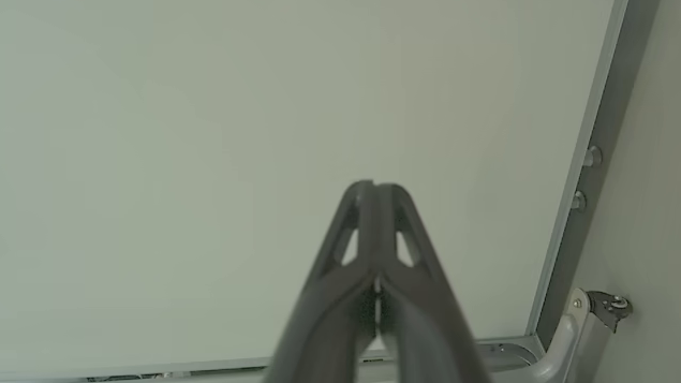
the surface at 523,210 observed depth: 85.9 centimeters
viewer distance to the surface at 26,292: 87.4 centimeters
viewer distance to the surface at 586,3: 66.7 centimeters
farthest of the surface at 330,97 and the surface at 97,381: The surface at 97,381
